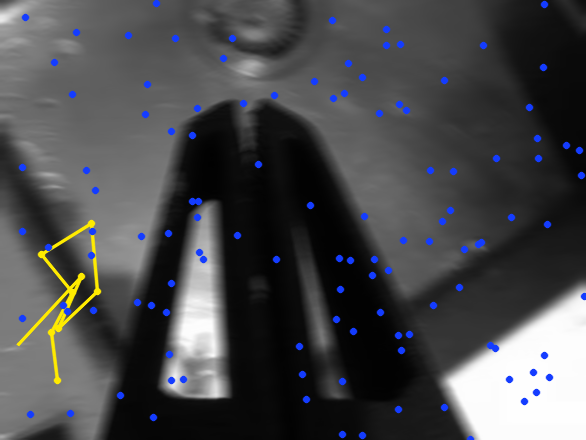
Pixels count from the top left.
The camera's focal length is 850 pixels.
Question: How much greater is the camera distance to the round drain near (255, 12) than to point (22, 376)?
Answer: 329 mm

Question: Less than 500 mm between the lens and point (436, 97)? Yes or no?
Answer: no

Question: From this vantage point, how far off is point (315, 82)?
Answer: 718 mm

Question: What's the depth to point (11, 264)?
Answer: 405 mm

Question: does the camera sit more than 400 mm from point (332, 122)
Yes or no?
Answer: yes

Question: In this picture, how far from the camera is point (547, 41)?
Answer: 764 mm

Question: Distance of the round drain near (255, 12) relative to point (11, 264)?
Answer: 388 mm

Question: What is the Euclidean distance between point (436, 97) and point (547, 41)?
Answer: 115 mm

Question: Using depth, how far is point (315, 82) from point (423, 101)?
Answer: 92 mm

